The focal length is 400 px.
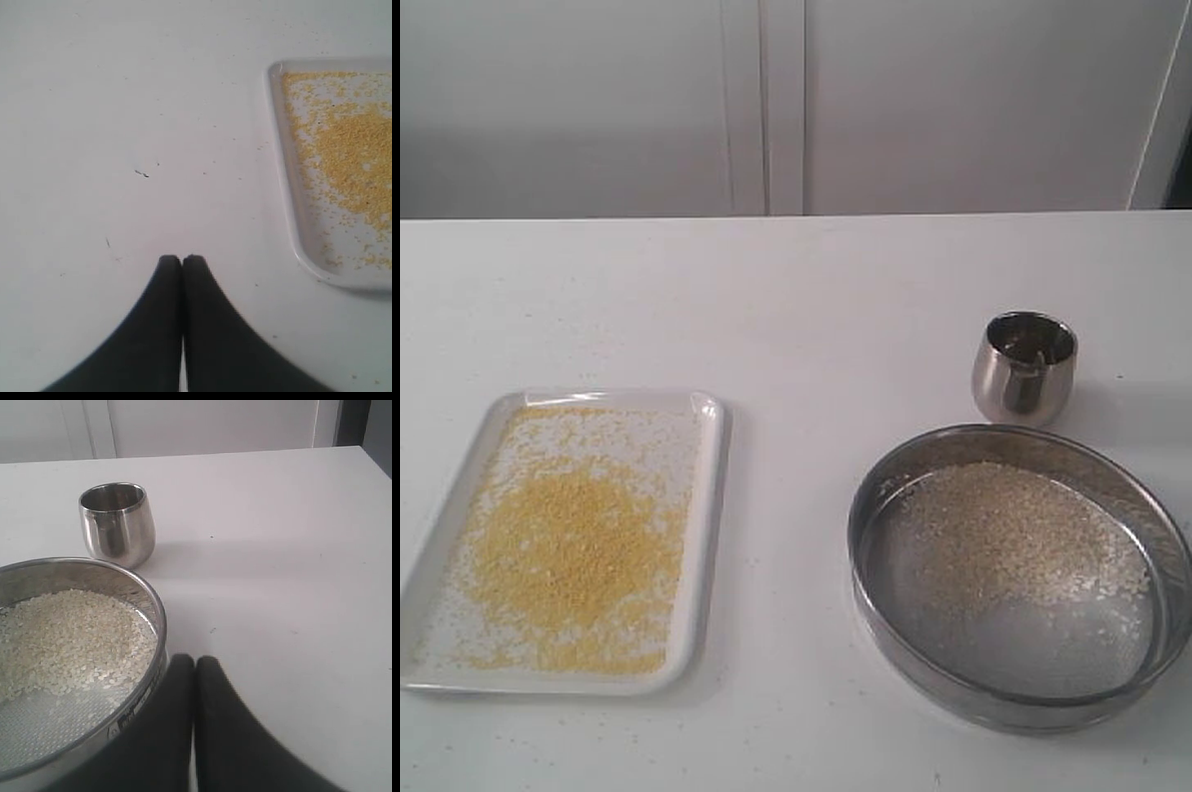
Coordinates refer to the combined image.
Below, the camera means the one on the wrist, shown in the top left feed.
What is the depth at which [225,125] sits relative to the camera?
1.179ft

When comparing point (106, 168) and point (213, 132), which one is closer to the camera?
point (106, 168)

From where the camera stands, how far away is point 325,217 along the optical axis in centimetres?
28.8

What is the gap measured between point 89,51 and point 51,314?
32.0cm

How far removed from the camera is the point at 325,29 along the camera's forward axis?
1.578 feet

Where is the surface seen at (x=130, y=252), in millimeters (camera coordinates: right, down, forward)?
(-43, 38, 267)

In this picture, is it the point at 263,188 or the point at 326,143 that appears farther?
the point at 326,143

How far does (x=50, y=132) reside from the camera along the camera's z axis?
35.2cm

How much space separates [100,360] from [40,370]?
0.176 meters

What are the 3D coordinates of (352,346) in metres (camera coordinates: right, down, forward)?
(0.084, 0.081, 0.228)

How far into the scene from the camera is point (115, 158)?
1.081ft

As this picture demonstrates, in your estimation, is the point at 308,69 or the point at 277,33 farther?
the point at 277,33

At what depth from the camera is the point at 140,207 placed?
0.961ft

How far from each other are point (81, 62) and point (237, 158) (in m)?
0.224

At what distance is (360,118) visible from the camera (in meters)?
0.355

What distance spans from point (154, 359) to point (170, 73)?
1.258 ft

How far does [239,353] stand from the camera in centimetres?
7.1

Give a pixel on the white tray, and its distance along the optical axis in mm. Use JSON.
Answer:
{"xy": [307, 240], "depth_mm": 274}
